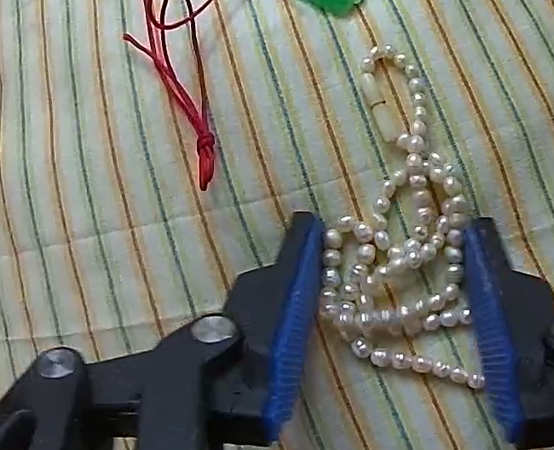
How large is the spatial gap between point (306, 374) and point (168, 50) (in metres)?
0.089

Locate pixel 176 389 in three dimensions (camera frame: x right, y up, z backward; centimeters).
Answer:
(-1.6, -2.5, -7.5)

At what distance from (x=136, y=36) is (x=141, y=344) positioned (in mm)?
82

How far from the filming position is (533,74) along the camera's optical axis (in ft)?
0.397

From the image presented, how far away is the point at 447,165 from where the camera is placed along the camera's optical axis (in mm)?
120

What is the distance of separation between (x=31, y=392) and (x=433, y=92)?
11.1cm

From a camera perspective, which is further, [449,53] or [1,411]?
[449,53]

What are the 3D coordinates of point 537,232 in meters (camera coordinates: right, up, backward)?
(0.061, -0.004, -0.115)

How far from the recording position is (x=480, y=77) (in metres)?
0.123

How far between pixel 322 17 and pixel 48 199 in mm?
89

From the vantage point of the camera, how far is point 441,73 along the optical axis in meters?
0.125

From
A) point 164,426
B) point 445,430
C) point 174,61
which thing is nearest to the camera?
point 164,426

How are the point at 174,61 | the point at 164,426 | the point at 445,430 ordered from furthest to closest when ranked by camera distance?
the point at 174,61, the point at 445,430, the point at 164,426

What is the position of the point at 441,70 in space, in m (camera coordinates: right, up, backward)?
(0.042, 0.039, -0.125)

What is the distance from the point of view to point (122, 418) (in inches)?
3.13

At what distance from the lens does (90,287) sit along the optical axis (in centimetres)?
12.7

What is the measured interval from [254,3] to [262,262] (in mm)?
69

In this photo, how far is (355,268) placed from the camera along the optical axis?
0.120m

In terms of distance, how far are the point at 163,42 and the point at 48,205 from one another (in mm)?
54

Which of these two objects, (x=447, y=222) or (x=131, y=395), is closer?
(x=131, y=395)

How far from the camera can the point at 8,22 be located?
5.75 inches

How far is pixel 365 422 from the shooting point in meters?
0.114

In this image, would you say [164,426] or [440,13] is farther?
[440,13]
